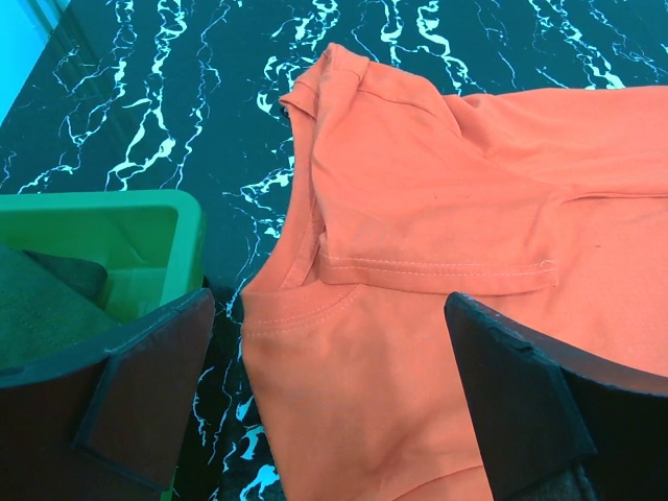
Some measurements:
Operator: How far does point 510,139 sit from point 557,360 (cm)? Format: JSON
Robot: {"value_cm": 24.6}
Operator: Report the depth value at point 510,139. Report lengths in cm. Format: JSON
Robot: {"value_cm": 29.4}
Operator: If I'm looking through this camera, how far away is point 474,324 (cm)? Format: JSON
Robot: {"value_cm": 12.5}
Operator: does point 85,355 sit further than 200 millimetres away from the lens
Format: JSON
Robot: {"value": false}
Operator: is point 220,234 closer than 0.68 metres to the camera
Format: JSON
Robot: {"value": true}
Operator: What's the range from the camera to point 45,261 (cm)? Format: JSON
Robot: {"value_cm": 21.1}
